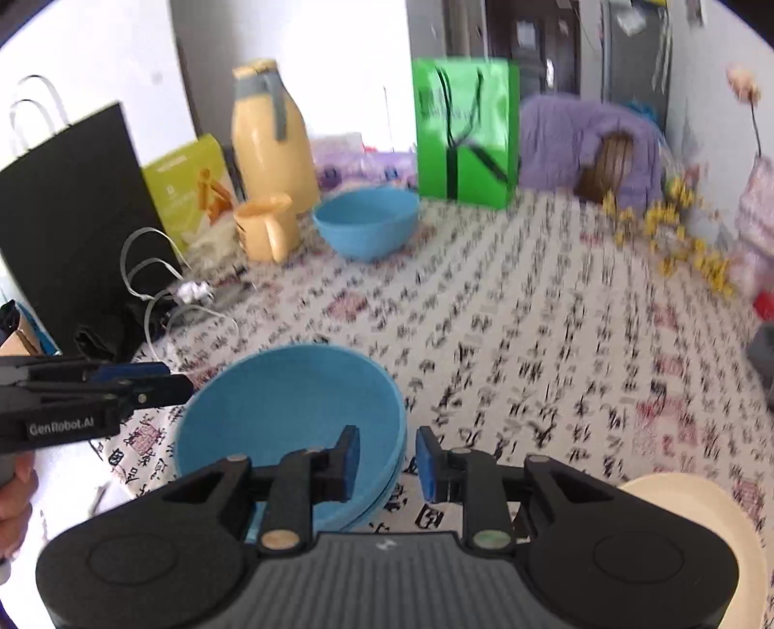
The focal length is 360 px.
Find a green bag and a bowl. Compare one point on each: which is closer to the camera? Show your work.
Green bag: at (466, 101), depth ≈ 46.8 cm
Bowl: at (361, 215), depth ≈ 51.8 cm
Compare the depths: 46.8 < 51.8
Closer to the camera: green bag
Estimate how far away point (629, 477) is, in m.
0.231
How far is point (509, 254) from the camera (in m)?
0.469
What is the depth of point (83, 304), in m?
0.366
